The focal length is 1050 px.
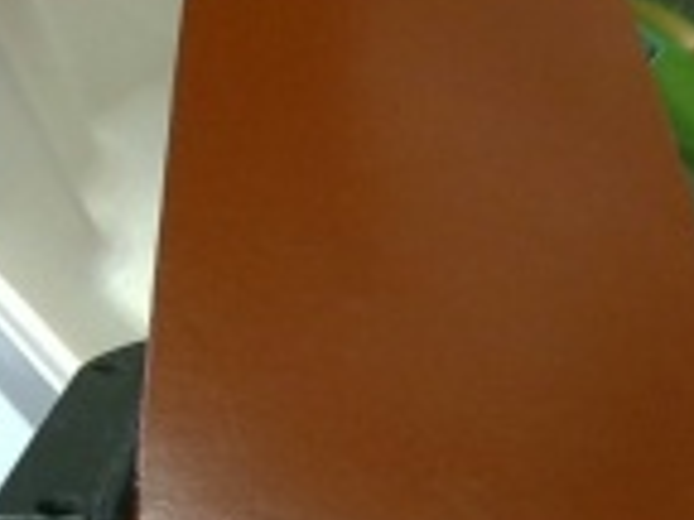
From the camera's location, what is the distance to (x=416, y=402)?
8.4 centimetres

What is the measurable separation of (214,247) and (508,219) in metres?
0.028

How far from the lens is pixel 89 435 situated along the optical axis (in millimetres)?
84

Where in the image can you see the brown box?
(431, 373)

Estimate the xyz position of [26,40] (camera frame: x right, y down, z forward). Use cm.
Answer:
(-5.7, -3.9, 19.1)

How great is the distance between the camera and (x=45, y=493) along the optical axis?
0.247 feet

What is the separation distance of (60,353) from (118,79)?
79mm

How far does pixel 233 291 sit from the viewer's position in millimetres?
91

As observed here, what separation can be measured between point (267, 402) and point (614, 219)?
3.8cm

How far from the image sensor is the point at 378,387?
0.085m

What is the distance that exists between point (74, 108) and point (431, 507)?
155mm

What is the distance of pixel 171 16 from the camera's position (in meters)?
0.226

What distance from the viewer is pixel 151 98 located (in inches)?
9.06

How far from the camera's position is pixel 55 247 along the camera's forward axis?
19.5 cm

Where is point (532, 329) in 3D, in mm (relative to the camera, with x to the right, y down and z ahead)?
(16, 6, 90)
